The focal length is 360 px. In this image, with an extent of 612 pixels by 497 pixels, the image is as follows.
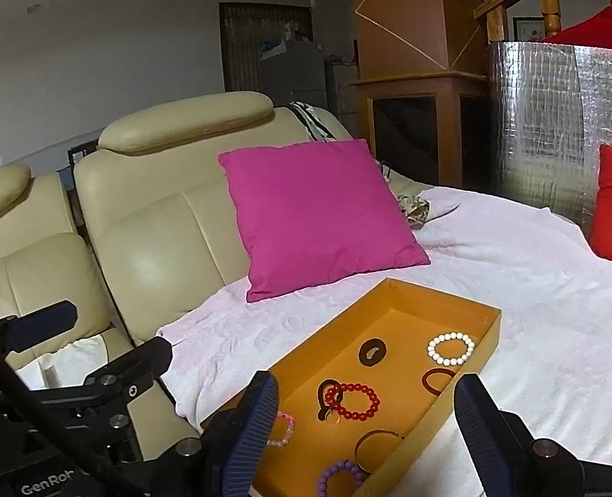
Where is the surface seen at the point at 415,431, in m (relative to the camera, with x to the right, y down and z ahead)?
(0.101, 0.174, 0.295)

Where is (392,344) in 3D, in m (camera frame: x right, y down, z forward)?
(0.124, 0.139, 0.488)

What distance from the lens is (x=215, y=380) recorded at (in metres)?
0.524

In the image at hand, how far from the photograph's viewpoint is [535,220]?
2.373 feet

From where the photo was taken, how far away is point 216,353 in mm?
560

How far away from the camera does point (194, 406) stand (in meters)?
0.504

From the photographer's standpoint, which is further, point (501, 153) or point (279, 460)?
point (501, 153)

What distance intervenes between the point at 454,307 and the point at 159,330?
0.563m

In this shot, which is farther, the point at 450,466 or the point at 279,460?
the point at 279,460

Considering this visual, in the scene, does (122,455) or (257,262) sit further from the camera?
(257,262)

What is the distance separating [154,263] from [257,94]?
60.5 cm

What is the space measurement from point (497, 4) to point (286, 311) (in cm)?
125.1

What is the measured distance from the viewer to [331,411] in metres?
0.399

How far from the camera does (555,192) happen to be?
3.225 feet

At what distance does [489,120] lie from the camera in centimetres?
109.6

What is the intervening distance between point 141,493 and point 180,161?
89.3cm

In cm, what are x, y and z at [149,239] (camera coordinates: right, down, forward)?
(-34.8, -2.6, 73.3)

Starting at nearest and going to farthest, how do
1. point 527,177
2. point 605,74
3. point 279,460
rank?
1. point 279,460
2. point 605,74
3. point 527,177

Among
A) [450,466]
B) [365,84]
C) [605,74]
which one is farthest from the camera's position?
[365,84]

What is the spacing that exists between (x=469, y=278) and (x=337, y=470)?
0.482m

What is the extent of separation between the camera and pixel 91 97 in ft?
10.523

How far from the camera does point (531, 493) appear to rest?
5.4 centimetres

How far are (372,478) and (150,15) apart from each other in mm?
4780
